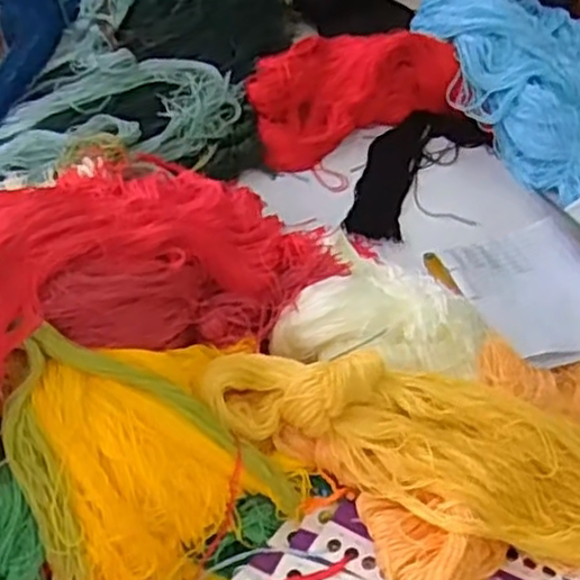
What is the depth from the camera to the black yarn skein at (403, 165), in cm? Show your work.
Edge pixels: (460, 114), (348, 233)
Real size across the view ≈ 16.1 cm
Size in the image = sqrt((460 - 348)^2 + (233 - 114)^2) = 163 px
Focal length ≈ 790 px
Depth = focal length * real size / size in the image = 790 * 16.1 / 163 = 78.0 cm
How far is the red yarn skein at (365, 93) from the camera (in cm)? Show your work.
Edge pixels: (257, 130), (453, 47)
Real size across the view ≈ 22.4 cm
Size in the image = sqrt((453 - 257)^2 + (130 - 47)^2) = 213 px
Depth = focal length * real size / size in the image = 790 * 22.4 / 213 = 83.1 cm
